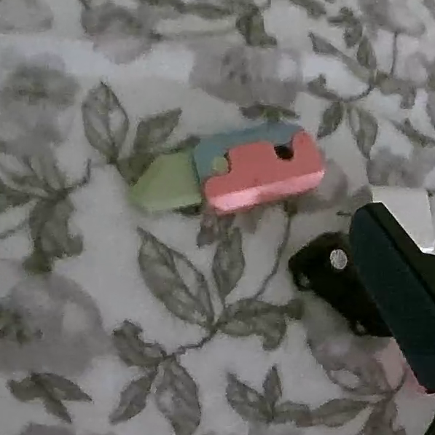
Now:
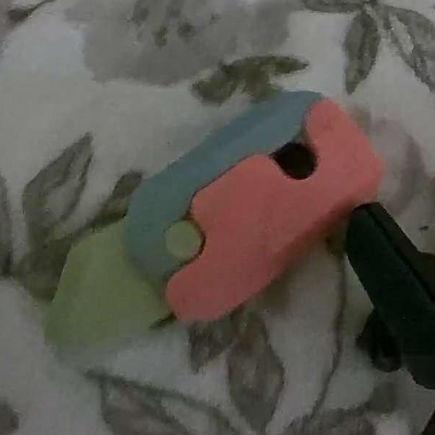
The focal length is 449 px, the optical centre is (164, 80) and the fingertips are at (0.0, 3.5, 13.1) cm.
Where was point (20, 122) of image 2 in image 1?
[144, 90]
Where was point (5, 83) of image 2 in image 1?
[140, 69]
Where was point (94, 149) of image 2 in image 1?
[181, 117]
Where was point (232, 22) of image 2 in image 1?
[268, 84]
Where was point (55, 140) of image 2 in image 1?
[162, 106]
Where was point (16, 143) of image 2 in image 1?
[139, 100]
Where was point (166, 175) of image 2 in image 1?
[218, 137]
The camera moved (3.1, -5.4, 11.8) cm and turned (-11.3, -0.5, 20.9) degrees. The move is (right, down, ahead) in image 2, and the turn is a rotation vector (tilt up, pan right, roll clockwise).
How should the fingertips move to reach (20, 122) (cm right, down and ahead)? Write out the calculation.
Match in image 1: (144, 90)
Lens distortion: small
Without the rotation = (144, 90) rotated by (11.3, 0.5, -20.9) degrees = (136, 9)
Disparity in x = 136 - 20 = 116 px
Pixels from centre = 136 - 164 = -28 px
Depth = (focal length * move right - pixels from centre * move ahead) / disparity = (449 * 3.1 - (-28) * 11.8) / 116 = (1391.9 - (-330.4)) / 116 = 1722.3 / 116 = 14.8 cm
Right of the camera ≈ -4.9 cm
Down from the camera ≈ 1.4 cm
From the fingertips = (right, down, depth) - fingertips = (-4.9, 1.4, 14.8) - (0.0, 3.5, 13.1) = (-4.9, -2.1, 1.7) cm
If I closed now, would that point be between the fingertips? no
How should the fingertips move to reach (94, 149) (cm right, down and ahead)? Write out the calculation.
Match in image 1: (181, 117)
Lens distortion: small
Without the rotation = (181, 117) rotated by (11.3, 0.5, -20.9) degrees = (181, 21)
Disparity in y = 21 - 149 = -128 px
Pixels from centre = 21 - 80 = -59 px
Depth = (focal length * move down - pixels from centre * move ahead) / disparity = (449 * (-5.4) - (-59) * 11.8) / (-128) = (-2424.6 - (-696.2)) / (-128) = -1728.4 / (-128) = 13.5 cm
Right of the camera = (x - centre x) * depth / focal length = (94 - 164) * 13.5 / 449 = -2.1 cm
Down from the camera = (y - centre y) * depth / focal length = (149 - 80) * 13.5 / 449 = 2.1 cm
From the fingertips = (right, down, depth) - fingertips = (-2.1, 2.1, 13.5) - (0.0, 3.5, 13.1) = (-2.1, -1.4, 0.4) cm
If I closed now, would that point be between the fingertips? maybe
